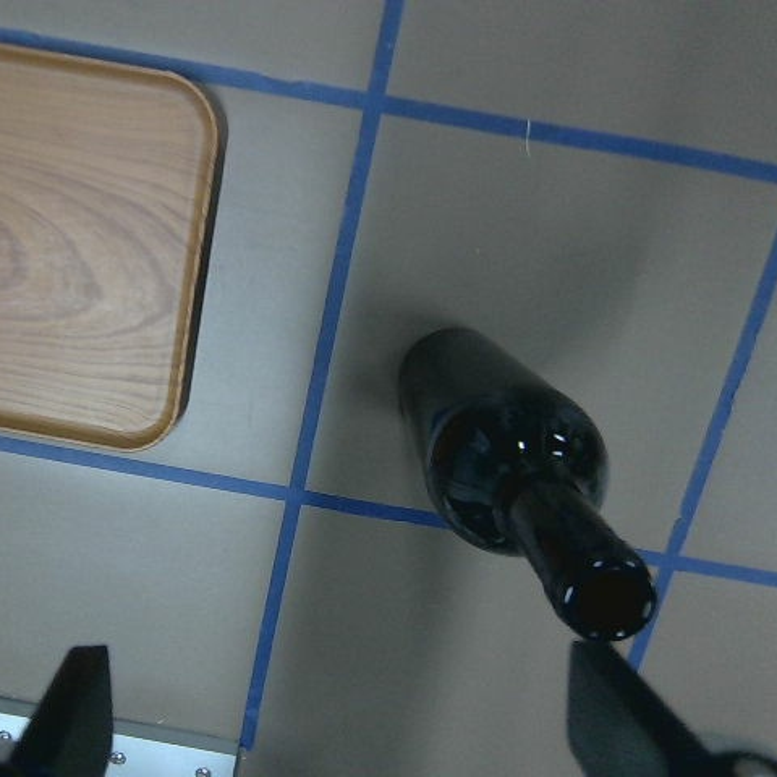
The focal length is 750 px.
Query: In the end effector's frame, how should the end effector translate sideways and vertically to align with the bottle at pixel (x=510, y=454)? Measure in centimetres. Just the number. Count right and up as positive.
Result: (7.7, 2.0)
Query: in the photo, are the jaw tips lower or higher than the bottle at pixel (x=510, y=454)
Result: lower
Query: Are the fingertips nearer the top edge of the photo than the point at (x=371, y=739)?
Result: yes
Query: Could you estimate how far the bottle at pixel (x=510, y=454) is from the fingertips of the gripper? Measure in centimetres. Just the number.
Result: 15.0
